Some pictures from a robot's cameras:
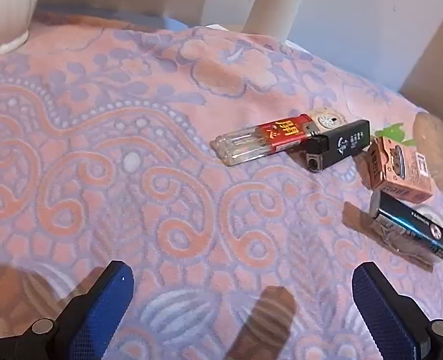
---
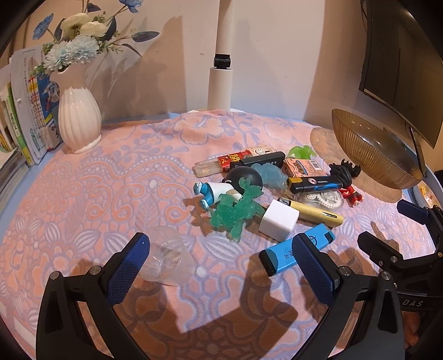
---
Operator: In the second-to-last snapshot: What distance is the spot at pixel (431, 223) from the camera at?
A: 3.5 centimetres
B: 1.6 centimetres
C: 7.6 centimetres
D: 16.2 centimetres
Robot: D
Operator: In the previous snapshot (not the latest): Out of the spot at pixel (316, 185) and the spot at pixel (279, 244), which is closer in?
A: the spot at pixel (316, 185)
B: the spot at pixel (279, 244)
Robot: B
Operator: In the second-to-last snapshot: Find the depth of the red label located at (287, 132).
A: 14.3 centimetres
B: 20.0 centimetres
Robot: B
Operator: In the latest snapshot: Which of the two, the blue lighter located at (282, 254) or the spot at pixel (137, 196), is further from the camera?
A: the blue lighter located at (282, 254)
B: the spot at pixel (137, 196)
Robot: B
